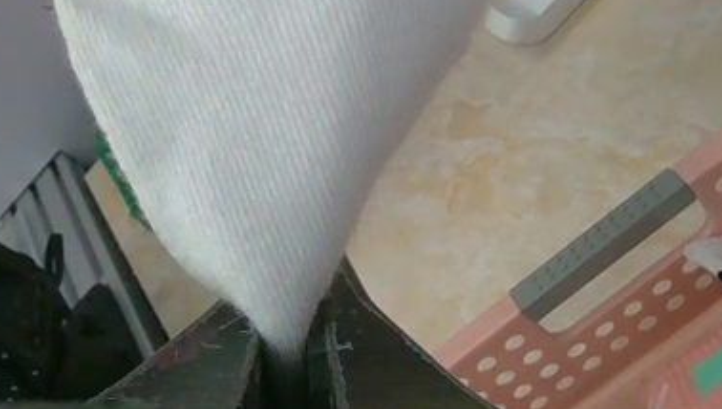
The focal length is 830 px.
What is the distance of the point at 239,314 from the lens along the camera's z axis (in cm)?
10.2

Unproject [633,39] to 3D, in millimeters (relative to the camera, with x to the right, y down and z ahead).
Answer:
(152, -93, 463)

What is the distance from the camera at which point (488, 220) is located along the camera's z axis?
0.466 m

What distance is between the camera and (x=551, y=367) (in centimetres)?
36.0

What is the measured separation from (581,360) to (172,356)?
30.0 cm

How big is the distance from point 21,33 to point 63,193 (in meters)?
0.151

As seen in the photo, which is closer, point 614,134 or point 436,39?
point 436,39

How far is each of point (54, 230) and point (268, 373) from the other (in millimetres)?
690

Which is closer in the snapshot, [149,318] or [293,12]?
[293,12]

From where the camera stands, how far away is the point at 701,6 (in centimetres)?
44.7

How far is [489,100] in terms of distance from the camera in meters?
0.506

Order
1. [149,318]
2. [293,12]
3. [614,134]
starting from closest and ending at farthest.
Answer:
[293,12] → [614,134] → [149,318]

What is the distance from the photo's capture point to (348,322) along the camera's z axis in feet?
0.331

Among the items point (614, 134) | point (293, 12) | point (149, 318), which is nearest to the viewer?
point (293, 12)

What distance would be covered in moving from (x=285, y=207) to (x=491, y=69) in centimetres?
43.3

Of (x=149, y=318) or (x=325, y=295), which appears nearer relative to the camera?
(x=325, y=295)

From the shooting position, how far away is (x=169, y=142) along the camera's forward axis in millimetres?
101

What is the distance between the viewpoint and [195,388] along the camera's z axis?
0.080 m

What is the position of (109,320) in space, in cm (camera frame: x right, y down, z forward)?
(-18.6, 8.5, 61.1)

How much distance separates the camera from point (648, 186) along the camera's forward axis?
0.322m

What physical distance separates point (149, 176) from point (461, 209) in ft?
1.279

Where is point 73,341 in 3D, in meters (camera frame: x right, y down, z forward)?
(-0.187, 0.088, 0.536)

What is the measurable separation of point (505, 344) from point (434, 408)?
271 millimetres
